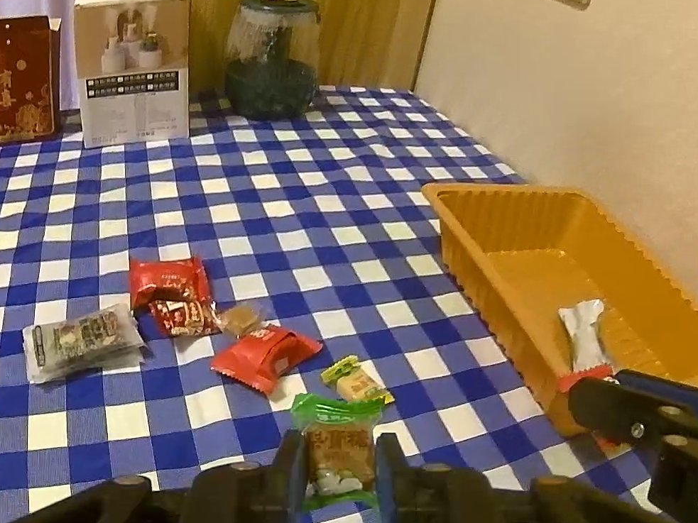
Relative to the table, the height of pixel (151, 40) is 12.9 cm.
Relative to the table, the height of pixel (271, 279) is 0.0 cm.
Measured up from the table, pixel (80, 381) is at 0.0 cm.
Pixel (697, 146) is 17.4 cm above the table.
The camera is 28.6 cm above the table.
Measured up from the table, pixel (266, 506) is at 19.3 cm.
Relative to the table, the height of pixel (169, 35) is 13.4 cm.
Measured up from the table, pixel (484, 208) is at 4.9 cm.
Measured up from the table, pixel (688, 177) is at 14.0 cm.
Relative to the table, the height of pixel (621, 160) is 10.8 cm.
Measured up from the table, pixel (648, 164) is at 12.3 cm.
